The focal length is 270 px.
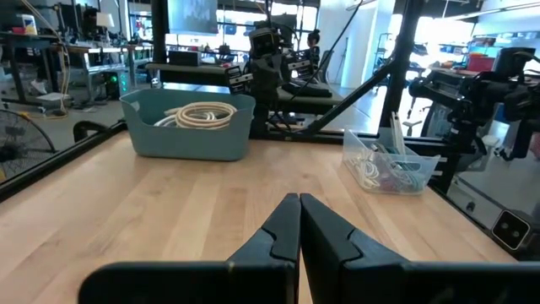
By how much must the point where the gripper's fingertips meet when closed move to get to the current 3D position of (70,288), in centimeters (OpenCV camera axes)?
(-21.2, 11.4, 16.0)

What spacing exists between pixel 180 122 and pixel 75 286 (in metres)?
0.361

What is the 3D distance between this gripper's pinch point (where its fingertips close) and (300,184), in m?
0.416

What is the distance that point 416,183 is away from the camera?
0.515 metres

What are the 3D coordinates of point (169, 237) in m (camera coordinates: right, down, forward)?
(-0.133, 0.107, 0.353)

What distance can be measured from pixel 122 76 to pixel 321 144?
510.2cm

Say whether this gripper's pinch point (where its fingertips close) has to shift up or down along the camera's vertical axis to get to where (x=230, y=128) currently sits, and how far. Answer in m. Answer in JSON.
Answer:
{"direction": "up", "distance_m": 0.073}

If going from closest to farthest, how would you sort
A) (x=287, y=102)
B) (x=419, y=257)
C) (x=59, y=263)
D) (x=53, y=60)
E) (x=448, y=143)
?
(x=59, y=263) < (x=419, y=257) < (x=448, y=143) < (x=287, y=102) < (x=53, y=60)

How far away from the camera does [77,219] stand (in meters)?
0.368

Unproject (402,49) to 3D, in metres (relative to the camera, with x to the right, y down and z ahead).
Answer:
(0.330, -0.268, 0.689)

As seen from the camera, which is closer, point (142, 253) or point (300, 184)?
point (142, 253)

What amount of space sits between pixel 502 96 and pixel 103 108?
15.399ft

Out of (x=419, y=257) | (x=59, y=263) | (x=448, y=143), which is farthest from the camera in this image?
(x=448, y=143)

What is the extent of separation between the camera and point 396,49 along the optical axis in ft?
2.276

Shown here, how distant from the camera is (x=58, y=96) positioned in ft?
12.601

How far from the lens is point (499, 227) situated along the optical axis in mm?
397

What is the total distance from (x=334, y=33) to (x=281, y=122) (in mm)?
4619

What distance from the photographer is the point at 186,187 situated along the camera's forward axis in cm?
47.5

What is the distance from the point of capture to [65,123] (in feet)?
10.974

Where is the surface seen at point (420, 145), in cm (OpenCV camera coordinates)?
(42.8, -2.7, 78.4)

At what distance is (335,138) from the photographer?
2.539 feet

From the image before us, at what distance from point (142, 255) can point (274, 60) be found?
0.402 metres

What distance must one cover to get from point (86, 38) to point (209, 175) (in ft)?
16.630

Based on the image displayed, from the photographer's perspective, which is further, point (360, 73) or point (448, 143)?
point (360, 73)

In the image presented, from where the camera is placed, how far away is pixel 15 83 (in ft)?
12.367

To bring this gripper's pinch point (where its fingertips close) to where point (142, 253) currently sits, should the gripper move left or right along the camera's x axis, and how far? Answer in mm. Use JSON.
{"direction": "left", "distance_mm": 164}

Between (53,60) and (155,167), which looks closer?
(155,167)
